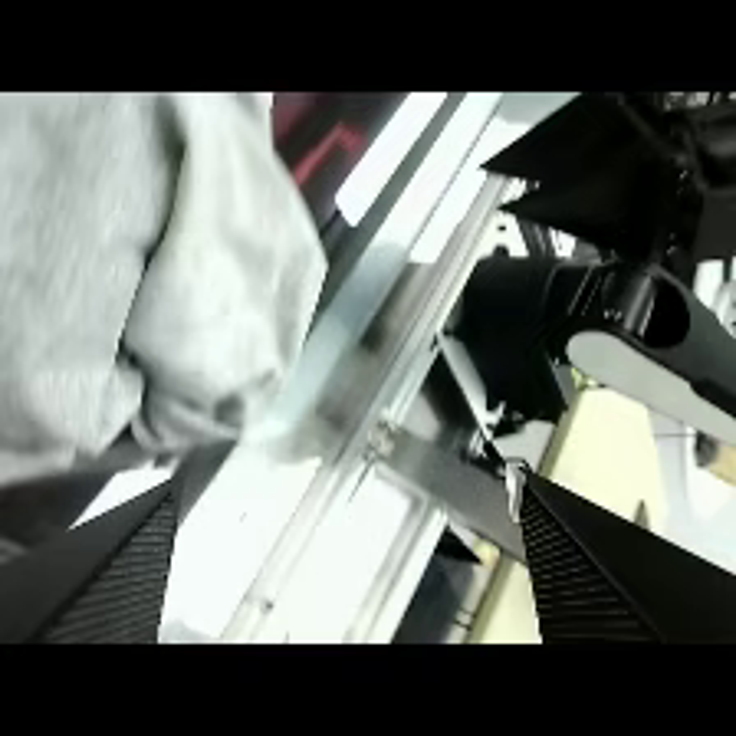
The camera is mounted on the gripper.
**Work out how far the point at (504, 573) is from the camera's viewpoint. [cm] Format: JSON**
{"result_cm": 78.2}

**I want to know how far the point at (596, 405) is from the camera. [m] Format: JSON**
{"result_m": 0.896}

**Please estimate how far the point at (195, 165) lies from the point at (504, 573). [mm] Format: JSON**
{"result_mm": 533}

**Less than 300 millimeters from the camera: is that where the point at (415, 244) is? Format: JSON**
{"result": false}

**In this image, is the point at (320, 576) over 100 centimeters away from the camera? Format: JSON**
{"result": false}

